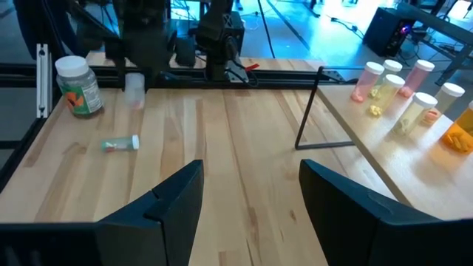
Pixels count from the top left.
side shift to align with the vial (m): 0.191 to the left
